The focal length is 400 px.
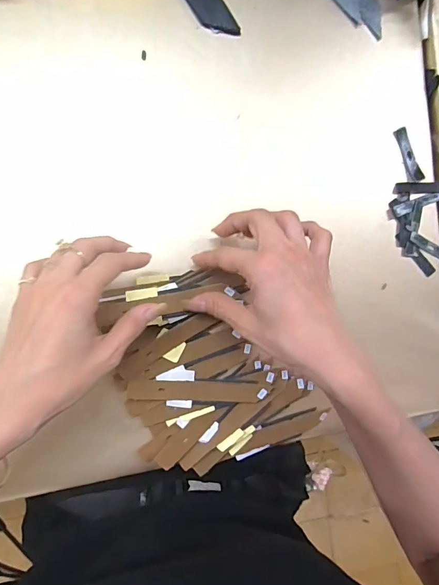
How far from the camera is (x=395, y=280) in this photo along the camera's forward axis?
1.284 feet

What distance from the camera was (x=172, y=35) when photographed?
350mm

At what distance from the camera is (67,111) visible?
33.4cm

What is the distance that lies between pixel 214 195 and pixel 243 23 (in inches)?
5.88

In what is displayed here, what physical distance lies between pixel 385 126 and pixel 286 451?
1.105ft

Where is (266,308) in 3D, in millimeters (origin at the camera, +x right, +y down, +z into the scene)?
(31, 11, 272)

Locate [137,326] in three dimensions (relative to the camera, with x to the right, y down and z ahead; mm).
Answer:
(-60, 25, 291)

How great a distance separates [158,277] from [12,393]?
0.153 m

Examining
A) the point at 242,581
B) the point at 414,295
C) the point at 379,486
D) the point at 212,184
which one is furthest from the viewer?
the point at 414,295

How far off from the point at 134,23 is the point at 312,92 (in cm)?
16.6

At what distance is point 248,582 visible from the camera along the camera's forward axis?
0.215 m

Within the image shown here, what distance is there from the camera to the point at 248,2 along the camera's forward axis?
36.0 centimetres

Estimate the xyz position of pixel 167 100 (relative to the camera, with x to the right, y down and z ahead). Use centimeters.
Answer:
(-4.5, -16.6, 35.3)

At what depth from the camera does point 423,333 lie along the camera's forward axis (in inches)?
15.80

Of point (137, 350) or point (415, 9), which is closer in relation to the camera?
point (137, 350)

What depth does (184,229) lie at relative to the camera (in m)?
0.359

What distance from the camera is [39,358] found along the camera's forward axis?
242 mm

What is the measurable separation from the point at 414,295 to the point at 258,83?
0.246 meters

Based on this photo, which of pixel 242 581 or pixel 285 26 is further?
pixel 285 26

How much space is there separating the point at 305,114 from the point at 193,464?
33.2 cm

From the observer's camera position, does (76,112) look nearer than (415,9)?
Yes

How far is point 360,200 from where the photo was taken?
1.267 feet

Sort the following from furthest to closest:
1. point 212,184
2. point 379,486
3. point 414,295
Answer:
point 414,295, point 212,184, point 379,486
